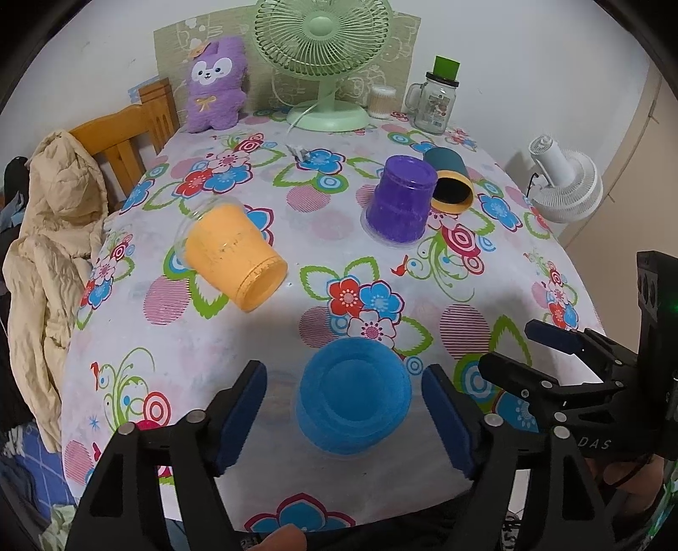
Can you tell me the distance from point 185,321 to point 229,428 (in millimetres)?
172

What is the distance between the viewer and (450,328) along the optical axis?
0.739 feet

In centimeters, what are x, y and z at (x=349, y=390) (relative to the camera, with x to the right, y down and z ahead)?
(0.4, 4.3, 11.3)

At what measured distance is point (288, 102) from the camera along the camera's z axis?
0.484 m

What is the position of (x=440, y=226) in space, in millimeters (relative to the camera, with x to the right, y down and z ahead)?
(121, -85, 296)

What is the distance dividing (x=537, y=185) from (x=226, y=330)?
2.891 feet

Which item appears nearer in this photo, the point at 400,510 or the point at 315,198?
the point at 400,510

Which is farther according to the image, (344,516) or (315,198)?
(315,198)

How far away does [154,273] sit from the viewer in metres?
0.228

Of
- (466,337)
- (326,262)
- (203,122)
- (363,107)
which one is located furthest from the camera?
(363,107)

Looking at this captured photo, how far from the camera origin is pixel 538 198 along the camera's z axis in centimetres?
60.7

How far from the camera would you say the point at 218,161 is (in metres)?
0.345

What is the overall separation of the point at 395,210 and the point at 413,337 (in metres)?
0.121

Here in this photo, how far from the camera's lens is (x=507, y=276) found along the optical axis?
0.877 ft

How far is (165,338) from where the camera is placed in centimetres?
19.4

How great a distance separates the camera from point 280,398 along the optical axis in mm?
182

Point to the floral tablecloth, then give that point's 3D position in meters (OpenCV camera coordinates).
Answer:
(237, 339), at (-0.086, 0.036, 0.203)

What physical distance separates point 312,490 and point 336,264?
7.86 inches
